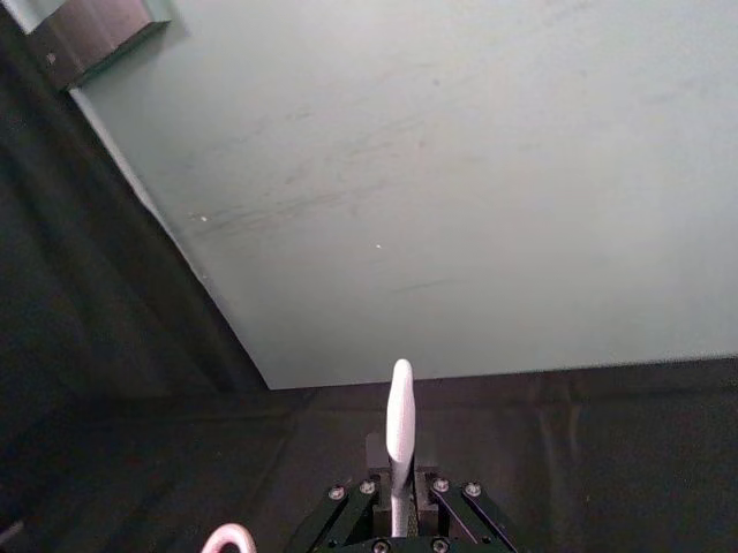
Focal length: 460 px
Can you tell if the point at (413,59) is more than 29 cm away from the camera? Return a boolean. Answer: True
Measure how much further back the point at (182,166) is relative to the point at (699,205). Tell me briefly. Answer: It's 24.4 cm farther away.
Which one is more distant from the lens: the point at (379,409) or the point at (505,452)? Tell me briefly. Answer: The point at (379,409).
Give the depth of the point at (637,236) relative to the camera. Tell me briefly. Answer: It's 62.7 cm away.
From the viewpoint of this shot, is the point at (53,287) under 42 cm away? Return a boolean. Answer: False
